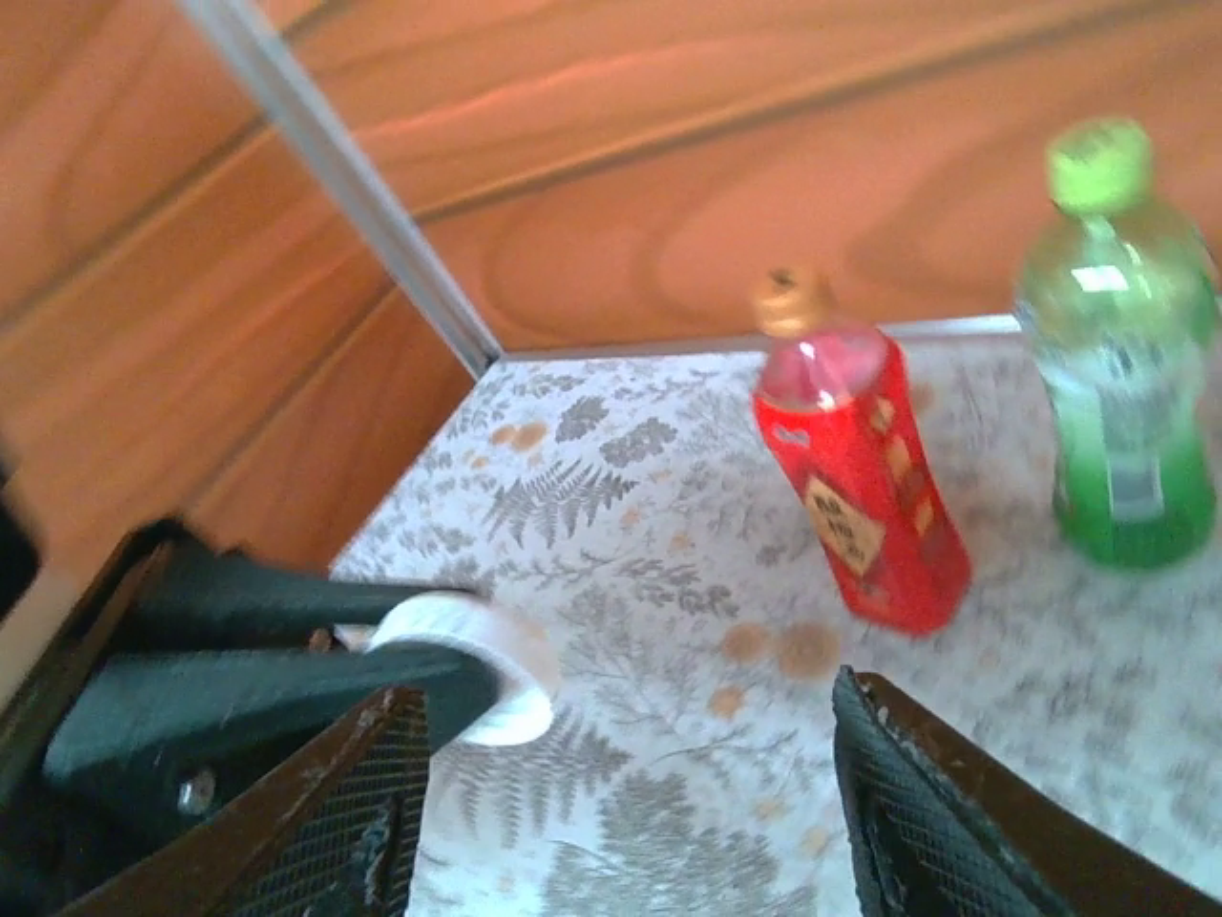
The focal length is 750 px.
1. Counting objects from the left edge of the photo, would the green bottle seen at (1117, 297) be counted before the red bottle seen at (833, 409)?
No.
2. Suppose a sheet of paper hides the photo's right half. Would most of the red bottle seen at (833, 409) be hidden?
Yes.
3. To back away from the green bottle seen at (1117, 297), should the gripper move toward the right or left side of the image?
Left.
